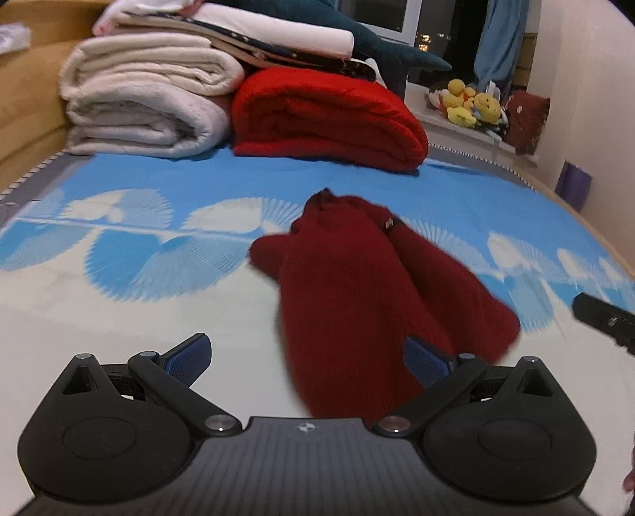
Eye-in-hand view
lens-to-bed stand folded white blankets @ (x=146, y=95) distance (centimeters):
60.2
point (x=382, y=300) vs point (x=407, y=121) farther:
point (x=407, y=121)
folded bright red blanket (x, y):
(x=325, y=115)
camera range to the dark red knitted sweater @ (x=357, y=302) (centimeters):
29.0
